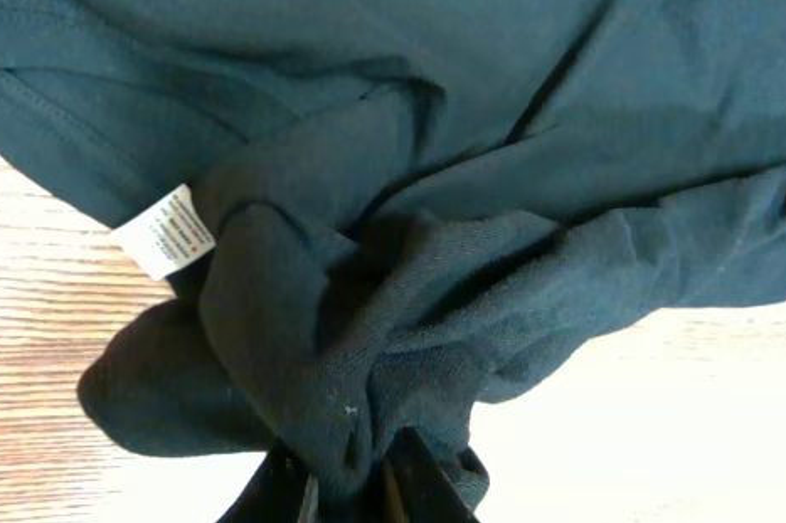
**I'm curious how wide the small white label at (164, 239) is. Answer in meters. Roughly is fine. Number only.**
0.03

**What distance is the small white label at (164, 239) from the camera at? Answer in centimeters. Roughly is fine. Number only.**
20

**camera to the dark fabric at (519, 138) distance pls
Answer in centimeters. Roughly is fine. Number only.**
23

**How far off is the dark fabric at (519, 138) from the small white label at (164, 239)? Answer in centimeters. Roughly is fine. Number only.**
15

